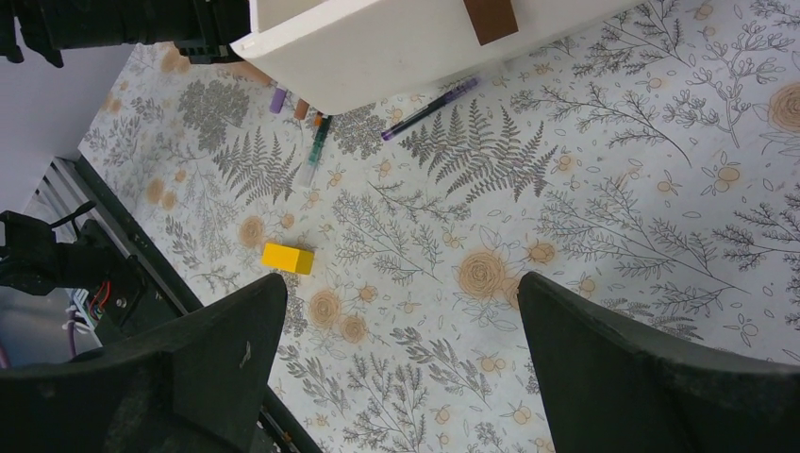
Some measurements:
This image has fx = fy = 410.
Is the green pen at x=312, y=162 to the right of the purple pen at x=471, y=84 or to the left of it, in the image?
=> left
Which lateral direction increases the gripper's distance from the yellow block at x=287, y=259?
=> right
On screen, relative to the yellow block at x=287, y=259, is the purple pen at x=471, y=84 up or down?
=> up
